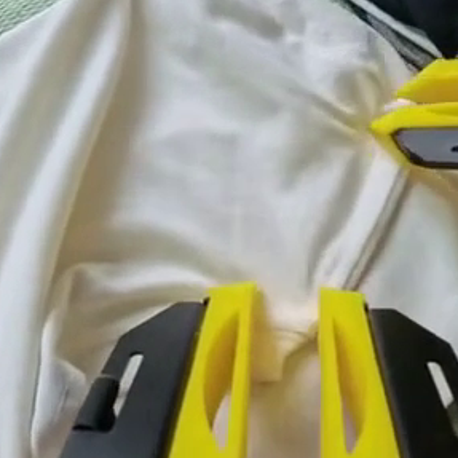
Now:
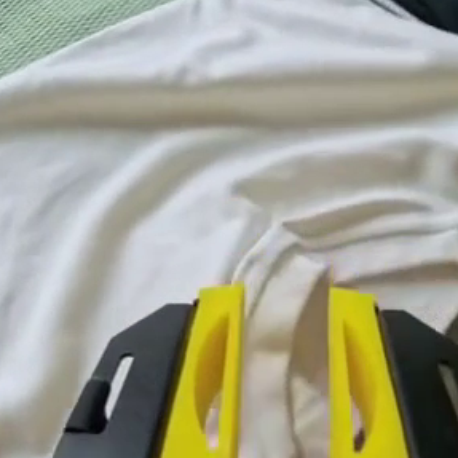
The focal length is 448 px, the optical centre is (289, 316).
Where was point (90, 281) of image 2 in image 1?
out of view
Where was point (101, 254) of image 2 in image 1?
out of view
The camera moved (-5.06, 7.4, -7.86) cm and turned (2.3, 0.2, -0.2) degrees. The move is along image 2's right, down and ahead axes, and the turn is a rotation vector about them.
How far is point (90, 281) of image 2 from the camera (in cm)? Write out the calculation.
Same point in image 1: out of view, so can't triangulate
Depth: about 22.6 cm
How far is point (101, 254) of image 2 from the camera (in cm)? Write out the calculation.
Same point in image 1: out of view, so can't triangulate
Depth: about 23.1 cm
